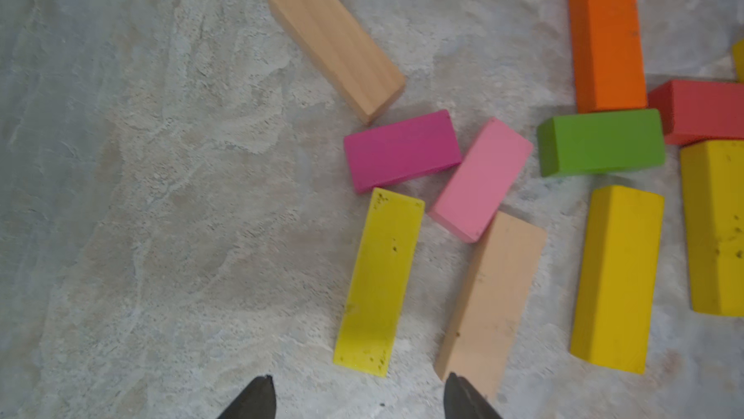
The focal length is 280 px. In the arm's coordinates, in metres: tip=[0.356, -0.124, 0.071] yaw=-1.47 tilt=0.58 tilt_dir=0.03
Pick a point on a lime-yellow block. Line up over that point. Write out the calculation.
Lime-yellow block: at (380, 281)
Spot straight below the gripper: (357, 347)
Gap right in the image ≈ 0.012 m
Gap up in the image ≈ 0.030 m
Image right, in the arm's axes = (cos(yaw), sin(yaw)) = (cos(-1.47), sin(-1.47)) = (0.101, -0.995)
Image up, in the arm's axes = (-sin(yaw), cos(yaw)) = (0.995, 0.101)
Move = gap right × image right + gap up × image up = 0.012 × (0.101, -0.995) + 0.030 × (0.995, 0.101) = (0.031, -0.009) m
Goal = tip + move = (0.356, -0.124) + (0.031, -0.009) = (0.387, -0.133) m
Length of the move = √(0.031² + (-0.009)²) = 0.032 m
Already lined up (within 0.02 m)? 0.032 ≥ 0.02, so no
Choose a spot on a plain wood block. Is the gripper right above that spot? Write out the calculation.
Plain wood block: at (491, 304)
Spot straight below the gripper: (357, 347)
Gap right in the image ≈ 0.068 m
Gap up in the image ≈ 0.018 m
Image right, in the arm's axes = (cos(yaw), sin(yaw)) = (cos(-1.47), sin(-1.47)) = (0.101, -0.995)
Image up, in the arm's axes = (-sin(yaw), cos(yaw)) = (0.995, 0.101)
Move = gap right × image right + gap up × image up = 0.068 × (0.101, -0.995) + 0.018 × (0.995, 0.101) = (0.025, -0.066) m
Goal = tip + move = (0.356, -0.124) + (0.025, -0.066) = (0.381, -0.190) m
Length of the move = √(0.025² + (-0.066)²) = 0.071 m
Lined up (within 0.02 m)? 0.071 ≥ 0.02, so no
